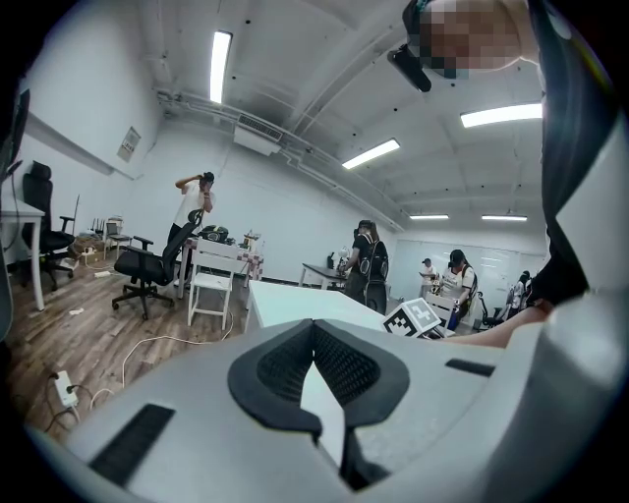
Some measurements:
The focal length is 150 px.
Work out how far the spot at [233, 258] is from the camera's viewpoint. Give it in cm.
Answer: 122.9 cm.
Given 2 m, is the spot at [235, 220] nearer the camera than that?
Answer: No.
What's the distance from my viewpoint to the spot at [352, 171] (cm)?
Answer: 316.6 cm.
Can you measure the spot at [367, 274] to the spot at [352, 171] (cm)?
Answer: 259.7 cm.
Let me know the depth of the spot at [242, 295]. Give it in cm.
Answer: 215.9 cm.
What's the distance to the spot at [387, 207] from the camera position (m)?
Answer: 5.102 m.
